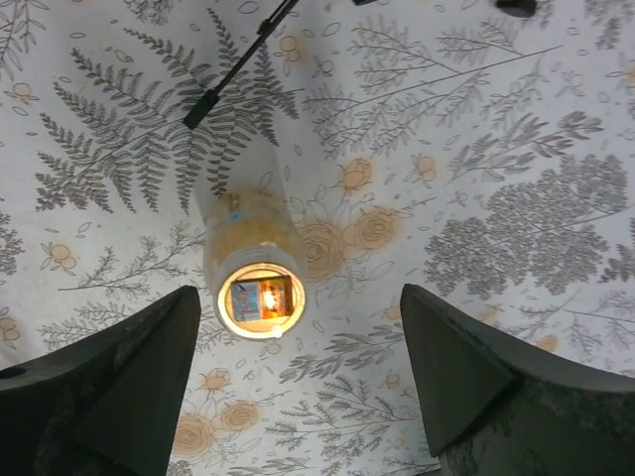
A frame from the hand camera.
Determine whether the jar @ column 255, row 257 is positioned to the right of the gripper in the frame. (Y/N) N
